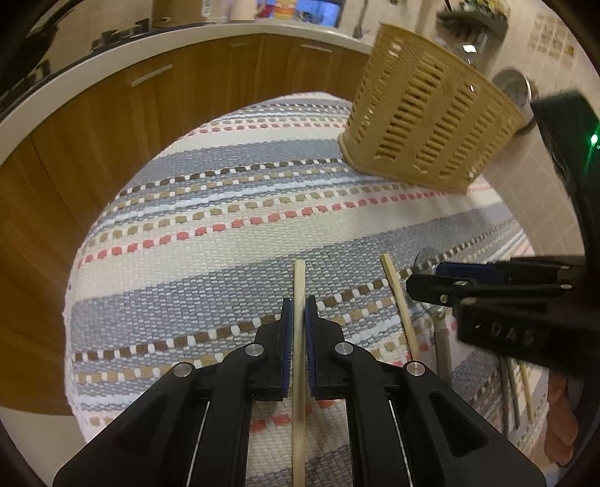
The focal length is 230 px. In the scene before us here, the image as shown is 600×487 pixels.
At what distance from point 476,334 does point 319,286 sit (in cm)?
9.7

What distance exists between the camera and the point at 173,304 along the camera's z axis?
0.119m

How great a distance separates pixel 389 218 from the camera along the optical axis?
0.189 m

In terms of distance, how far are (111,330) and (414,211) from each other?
0.263 metres

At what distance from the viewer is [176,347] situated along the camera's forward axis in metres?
0.107

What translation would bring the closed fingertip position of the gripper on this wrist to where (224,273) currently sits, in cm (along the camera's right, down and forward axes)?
(-4.6, -2.0, 0.6)

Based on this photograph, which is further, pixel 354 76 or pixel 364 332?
pixel 354 76

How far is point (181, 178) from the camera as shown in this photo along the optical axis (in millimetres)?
166

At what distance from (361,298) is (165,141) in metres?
0.621

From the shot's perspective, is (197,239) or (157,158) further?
(157,158)

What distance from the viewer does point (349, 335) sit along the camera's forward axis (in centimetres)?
13.1

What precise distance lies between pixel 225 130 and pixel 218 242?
13.8 cm

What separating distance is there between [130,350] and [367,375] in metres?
0.126

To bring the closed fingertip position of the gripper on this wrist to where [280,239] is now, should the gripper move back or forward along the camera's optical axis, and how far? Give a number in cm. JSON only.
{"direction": "forward", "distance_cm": 2.6}

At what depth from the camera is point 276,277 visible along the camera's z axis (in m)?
0.142

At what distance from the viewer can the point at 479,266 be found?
5.01 inches

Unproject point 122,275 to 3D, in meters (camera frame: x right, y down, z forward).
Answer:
(-0.117, 0.018, 0.118)

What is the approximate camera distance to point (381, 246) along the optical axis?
0.171 m

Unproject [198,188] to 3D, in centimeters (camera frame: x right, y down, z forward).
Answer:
(-8.0, -4.7, 16.5)

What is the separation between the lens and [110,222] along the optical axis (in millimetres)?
132

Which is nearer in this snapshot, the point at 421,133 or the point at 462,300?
the point at 462,300

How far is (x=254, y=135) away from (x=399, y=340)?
0.735 ft

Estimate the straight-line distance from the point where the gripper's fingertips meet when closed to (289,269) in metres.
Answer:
0.028

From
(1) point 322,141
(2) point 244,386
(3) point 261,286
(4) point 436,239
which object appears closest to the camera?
(2) point 244,386

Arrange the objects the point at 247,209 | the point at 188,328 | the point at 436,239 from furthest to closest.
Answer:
the point at 436,239
the point at 247,209
the point at 188,328

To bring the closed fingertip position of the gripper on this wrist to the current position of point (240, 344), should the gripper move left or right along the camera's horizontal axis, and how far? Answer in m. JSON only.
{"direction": "left", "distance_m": 0.033}

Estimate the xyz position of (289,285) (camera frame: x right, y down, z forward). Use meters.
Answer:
(-0.007, 0.022, 0.141)
